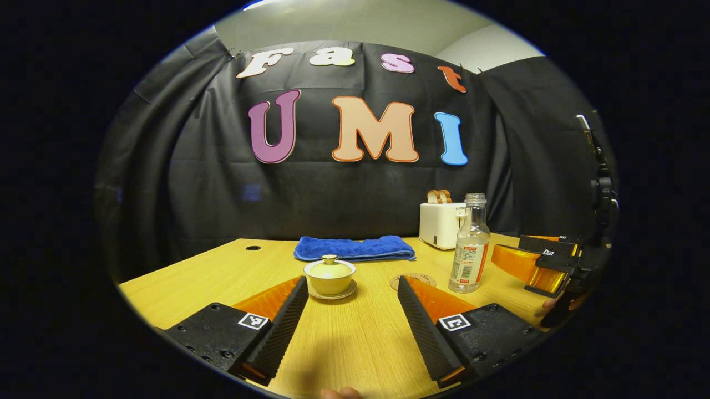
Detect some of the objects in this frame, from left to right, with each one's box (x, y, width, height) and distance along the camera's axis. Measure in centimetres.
colorful decorative letter: [248, 90, 53, 73]; 57.2 cm
blue towel: [294, 236, 121, 26]; 45.0 cm
white lidded teacup: [304, 254, 52, 41]; 23.9 cm
colorful decorative letter: [332, 96, 87, 66]; 57.7 cm
white toaster: [419, 203, 47, 47]; 49.7 cm
colorful decorative letter: [434, 112, 34, 54]; 67.0 cm
clear glass bottle: [448, 193, 42, 100]; 22.1 cm

